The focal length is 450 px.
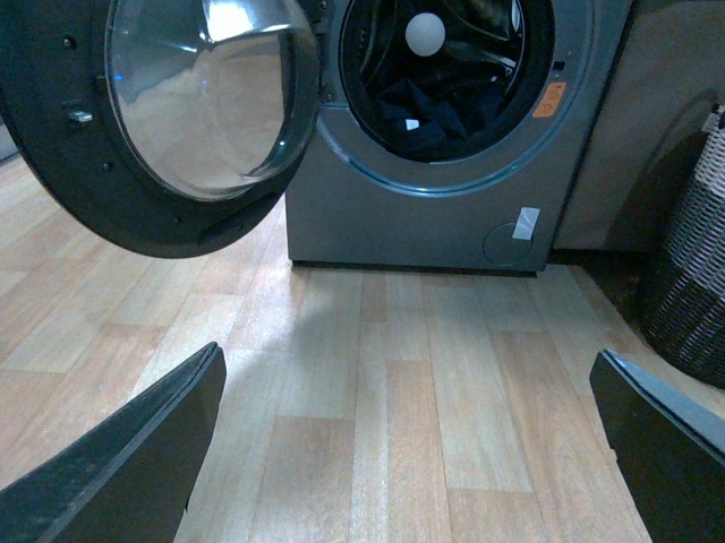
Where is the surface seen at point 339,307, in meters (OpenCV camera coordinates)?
(-0.049, 0.062, 0.970)

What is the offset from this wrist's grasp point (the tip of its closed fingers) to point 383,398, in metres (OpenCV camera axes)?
(0.026, 0.188, 0.671)

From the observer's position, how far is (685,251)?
2.898 feet

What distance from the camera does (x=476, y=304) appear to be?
1.013m

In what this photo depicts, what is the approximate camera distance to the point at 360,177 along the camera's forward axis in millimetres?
992

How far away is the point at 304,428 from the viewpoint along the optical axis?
0.712 meters

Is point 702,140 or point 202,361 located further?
point 702,140

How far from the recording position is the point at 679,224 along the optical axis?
36.05 inches

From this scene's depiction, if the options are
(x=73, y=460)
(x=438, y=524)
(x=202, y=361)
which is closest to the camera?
(x=73, y=460)

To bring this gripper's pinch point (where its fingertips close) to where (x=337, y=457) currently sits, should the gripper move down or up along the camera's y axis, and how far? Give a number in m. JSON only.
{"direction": "down", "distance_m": 0.250}

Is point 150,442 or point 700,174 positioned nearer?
point 150,442

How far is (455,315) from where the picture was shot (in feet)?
3.193

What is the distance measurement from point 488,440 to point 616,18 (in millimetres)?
752

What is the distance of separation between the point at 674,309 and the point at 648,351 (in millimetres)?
100

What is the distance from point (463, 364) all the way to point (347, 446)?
11.20 inches

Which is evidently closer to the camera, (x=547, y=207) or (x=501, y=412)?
(x=501, y=412)

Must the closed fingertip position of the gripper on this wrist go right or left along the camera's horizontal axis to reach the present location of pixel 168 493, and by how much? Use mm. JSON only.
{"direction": "left", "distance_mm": 45}

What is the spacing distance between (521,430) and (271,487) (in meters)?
0.402

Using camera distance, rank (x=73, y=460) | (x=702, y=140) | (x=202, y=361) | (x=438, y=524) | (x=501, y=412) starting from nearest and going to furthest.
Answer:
(x=73, y=460)
(x=202, y=361)
(x=438, y=524)
(x=501, y=412)
(x=702, y=140)

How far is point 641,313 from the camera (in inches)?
39.83

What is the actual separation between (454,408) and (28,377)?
2.379 ft

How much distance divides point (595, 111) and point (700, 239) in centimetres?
31.5

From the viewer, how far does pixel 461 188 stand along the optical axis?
3.260 ft

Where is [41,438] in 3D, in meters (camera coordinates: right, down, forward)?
(-0.475, 0.237, 0.662)

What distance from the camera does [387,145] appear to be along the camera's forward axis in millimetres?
953

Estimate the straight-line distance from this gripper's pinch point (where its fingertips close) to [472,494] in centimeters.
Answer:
62.0

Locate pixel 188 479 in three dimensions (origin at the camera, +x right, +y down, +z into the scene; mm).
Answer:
(-34, 40, 88)
